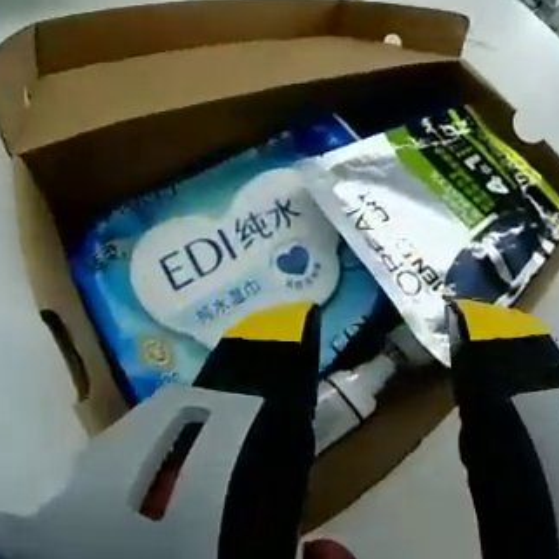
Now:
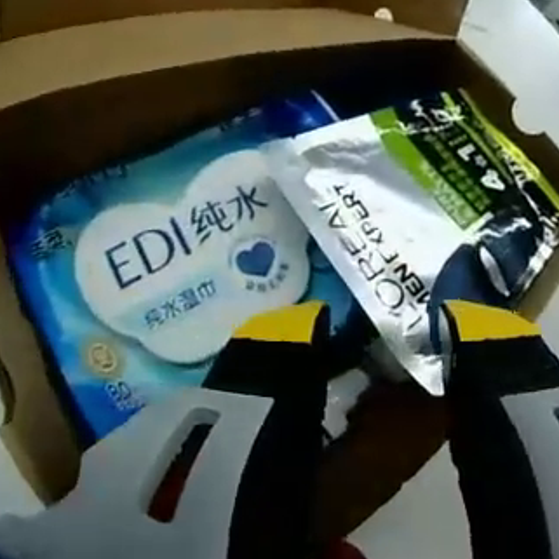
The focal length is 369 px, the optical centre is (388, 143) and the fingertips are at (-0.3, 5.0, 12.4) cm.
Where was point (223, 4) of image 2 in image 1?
[242, 37]
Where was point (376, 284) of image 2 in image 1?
[397, 276]
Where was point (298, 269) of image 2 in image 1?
[329, 267]
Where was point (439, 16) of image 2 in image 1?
[444, 39]
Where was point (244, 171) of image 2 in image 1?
[281, 185]
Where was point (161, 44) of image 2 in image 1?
[198, 78]
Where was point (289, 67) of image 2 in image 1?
[315, 94]
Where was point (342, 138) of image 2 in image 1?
[363, 154]
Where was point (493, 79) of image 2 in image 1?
[495, 94]
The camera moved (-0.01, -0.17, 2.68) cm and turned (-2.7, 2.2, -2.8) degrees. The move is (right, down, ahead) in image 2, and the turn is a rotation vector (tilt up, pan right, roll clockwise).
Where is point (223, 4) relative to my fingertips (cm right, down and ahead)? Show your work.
In image 1: (242, 37)
Lens distortion: too large to triangulate
Depth ≈ 26.3 cm
Right of the camera ≈ -13.4 cm
Down from the camera ≈ -11.3 cm
Offset = (right, down, depth) - fingertips = (-13.4, -11.3, 26.3) - (-0.3, 5.0, 12.4) = (-13.1, -16.3, 13.9) cm
Would the fingertips close on that exact spot? no
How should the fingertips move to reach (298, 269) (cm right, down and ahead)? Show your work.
In image 1: (329, 267)
Lens distortion: small
Corrected for the turn = (329, 267) rotated by (2.7, -2.2, 2.8) degrees = (310, 245)
Parallax in y = 245 - 269 = -24 px
Pixels from centre = 245 - 143 = 102 px
Depth = (focal length * move down - pixels from centre * move ahead) / parallax = (369 * (-0.17) - 102 * 2.68) / (-24) = (-62.73 - 273.36) / (-24) = -336.09 / (-24) = 14.0 cm
Right of the camera ≈ -3.6 cm
Down from the camera ≈ 5.1 cm
Offset = (right, down, depth) - fingertips = (-3.6, 5.1, 14.0) - (-0.3, 5.0, 12.4) = (-3.3, 0.1, 1.6) cm
Would the fingertips close on that exact spot? no
